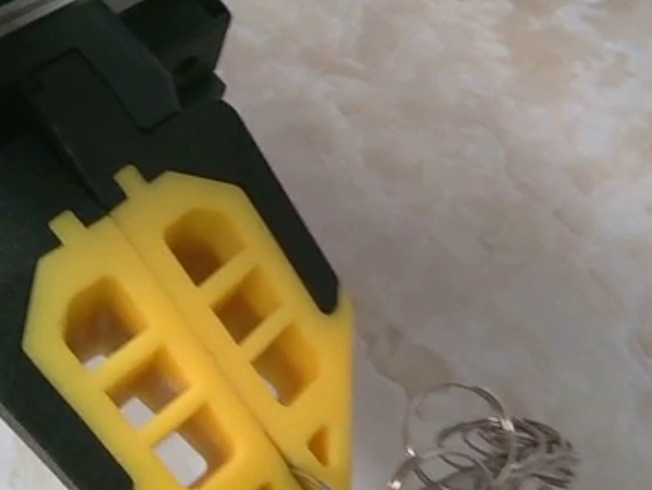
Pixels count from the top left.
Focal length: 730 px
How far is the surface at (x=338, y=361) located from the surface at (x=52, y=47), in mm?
63 millimeters.
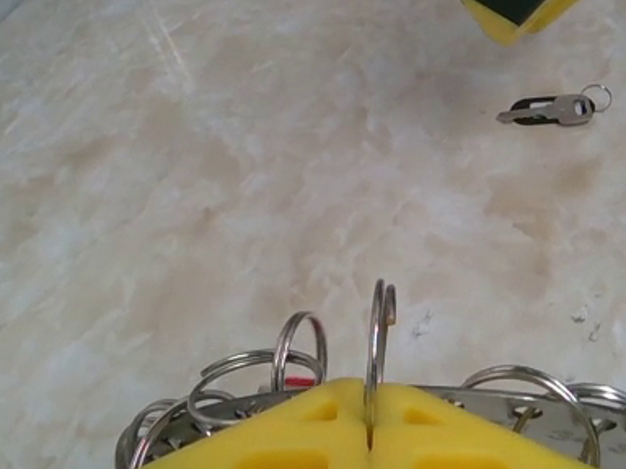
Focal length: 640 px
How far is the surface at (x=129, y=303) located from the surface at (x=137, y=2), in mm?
355 millimeters.
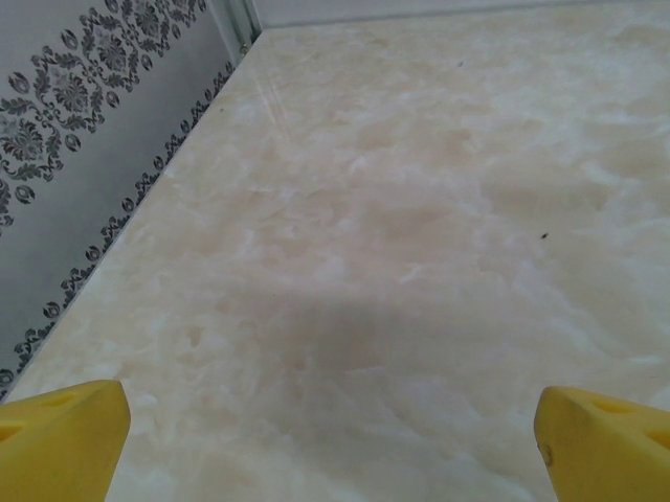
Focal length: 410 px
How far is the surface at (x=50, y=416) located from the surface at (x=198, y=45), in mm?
490 millimeters.
